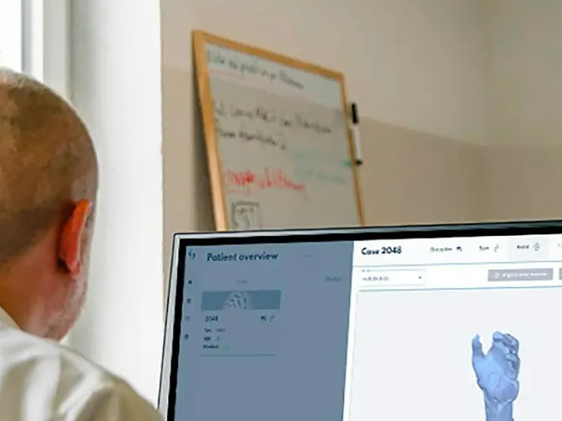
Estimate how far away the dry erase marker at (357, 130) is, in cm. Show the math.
Edges: (353, 102), (359, 166)
True size across the view: about 10.1 cm
Size in the image = sqrt((359 - 353)^2 + (166 - 102)^2) = 64 px
Focal length: about 2470 px
Depth = focal length * true size / size in the image = 2470 * 10.1 / 64 = 389.8 cm
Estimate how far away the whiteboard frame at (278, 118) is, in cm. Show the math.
Edges: (239, 42), (239, 230)
True size across the view: about 25.9 cm
Size in the image = 230 - 42 = 188 px
Depth = focal length * true size / size in the image = 2470 * 25.9 / 188 = 340.3 cm
